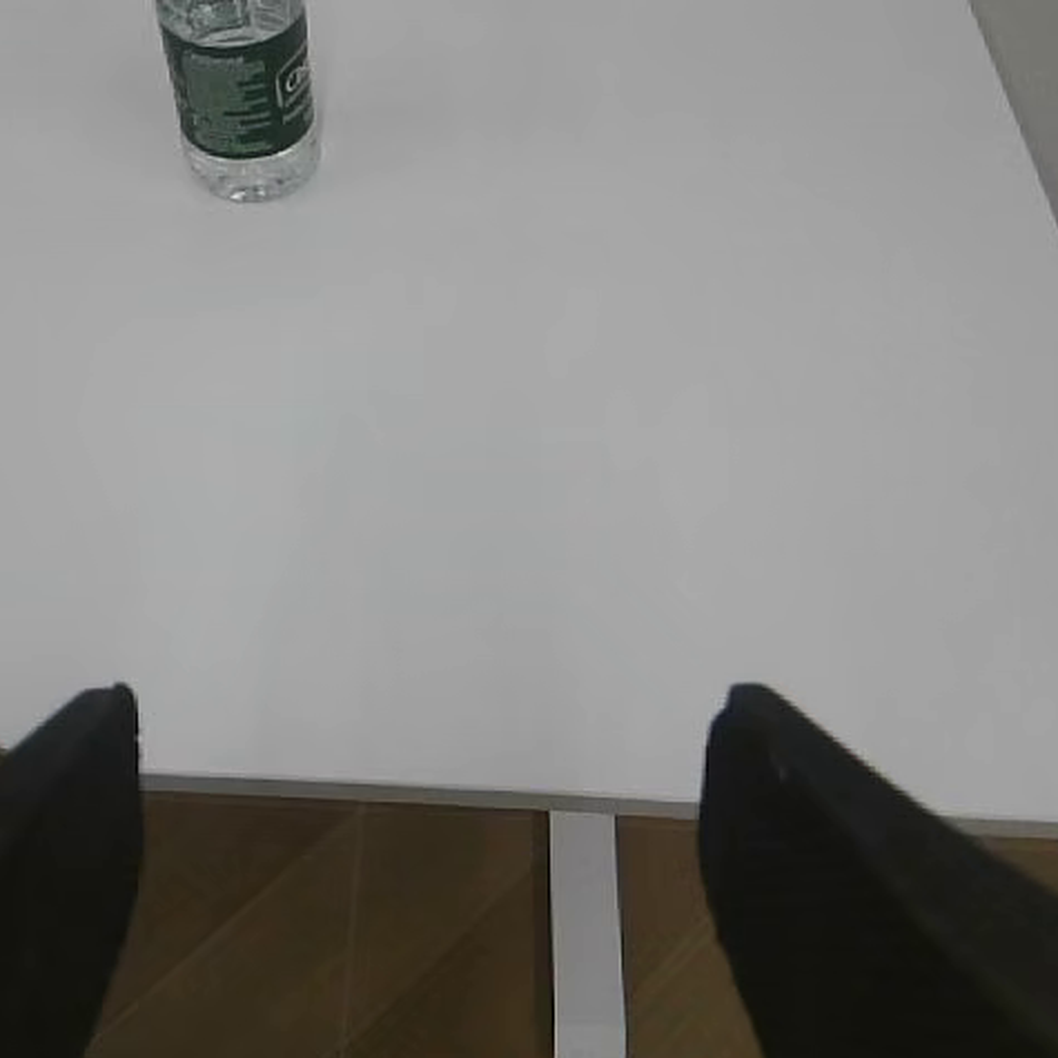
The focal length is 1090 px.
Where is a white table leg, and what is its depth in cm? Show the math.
Position in the image: (589, 996)
Opposite edges: (554, 942), (620, 939)
Span in pixels = √((620 − 554)² + (942 − 939)²) = 66 px
Real span ≈ 6.0 cm
Distance = focal length × real span ÷ span in pixels = 1090 × 6.0 ÷ 66 = 99.1 cm
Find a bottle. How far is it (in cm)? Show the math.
Position in the image: (237, 54)
Opposite edges: (177, 104), (309, 89)
Span in pixels = √((309 − 177)² + (104 − 89)²) = 133 px
Real span ≈ 5.5 cm
Distance = focal length × real span ÷ span in pixels = 1090 × 5.5 ÷ 133 = 45.1 cm
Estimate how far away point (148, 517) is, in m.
0.391
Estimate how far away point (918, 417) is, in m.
0.426
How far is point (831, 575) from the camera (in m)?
0.386
